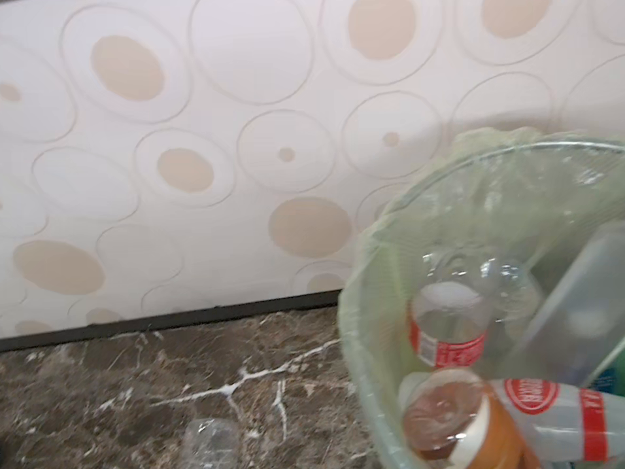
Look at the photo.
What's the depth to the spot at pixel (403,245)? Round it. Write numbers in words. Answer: thirty centimetres
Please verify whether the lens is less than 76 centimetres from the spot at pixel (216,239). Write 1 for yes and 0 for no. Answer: 1
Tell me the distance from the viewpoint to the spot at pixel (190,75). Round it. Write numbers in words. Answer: forty-two centimetres
